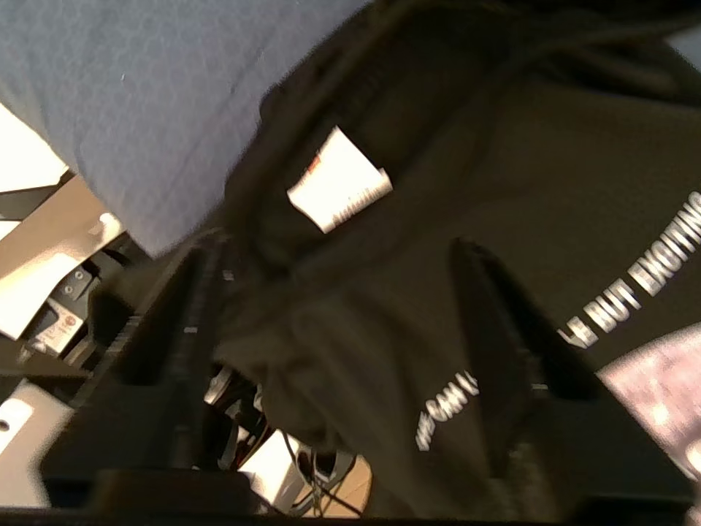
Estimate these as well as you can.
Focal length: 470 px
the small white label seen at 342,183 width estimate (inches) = 1.2
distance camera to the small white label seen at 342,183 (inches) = 6.8
